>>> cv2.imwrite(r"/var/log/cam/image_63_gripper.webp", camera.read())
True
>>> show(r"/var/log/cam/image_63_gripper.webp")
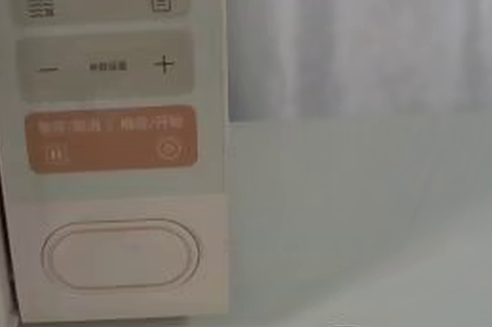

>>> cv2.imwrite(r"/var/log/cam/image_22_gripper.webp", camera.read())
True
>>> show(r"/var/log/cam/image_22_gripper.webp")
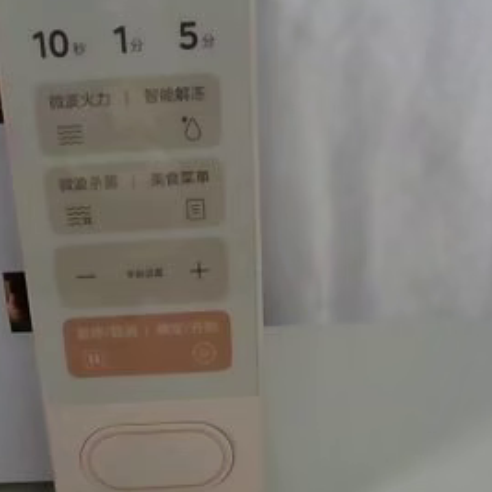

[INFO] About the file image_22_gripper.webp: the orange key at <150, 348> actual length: 5.8 cm
